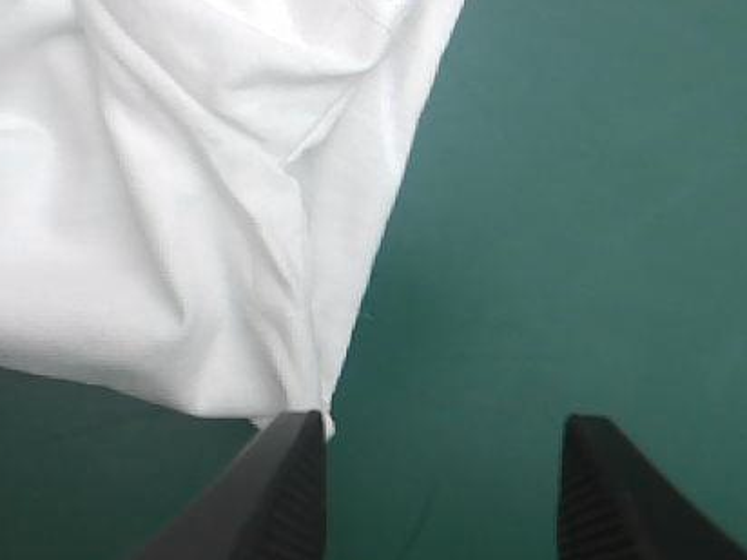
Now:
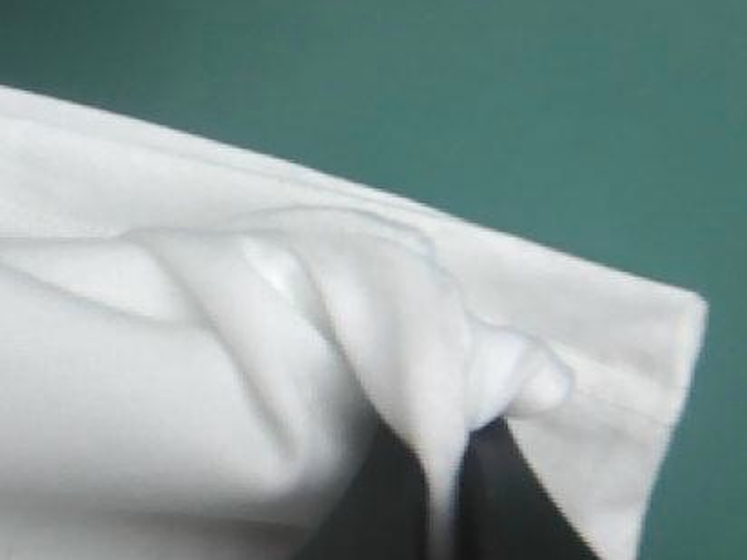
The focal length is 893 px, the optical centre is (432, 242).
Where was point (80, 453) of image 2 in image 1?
out of view
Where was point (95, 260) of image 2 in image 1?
out of view
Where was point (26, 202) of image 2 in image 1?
out of view
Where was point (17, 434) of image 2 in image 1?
out of view
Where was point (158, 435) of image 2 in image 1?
out of view
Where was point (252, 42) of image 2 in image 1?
out of view
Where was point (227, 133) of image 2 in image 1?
out of view
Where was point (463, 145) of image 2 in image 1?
out of view
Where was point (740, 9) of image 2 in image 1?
out of view
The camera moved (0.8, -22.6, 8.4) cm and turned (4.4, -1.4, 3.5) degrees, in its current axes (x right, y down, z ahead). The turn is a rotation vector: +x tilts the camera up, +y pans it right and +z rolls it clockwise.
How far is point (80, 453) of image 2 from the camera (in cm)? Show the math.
Match in image 1: out of view, so can't triangulate
Depth by eye ≈ 13.3 cm
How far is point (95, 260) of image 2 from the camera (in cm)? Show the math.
Match in image 1: out of view, so can't triangulate
Depth by eye ≈ 14.1 cm
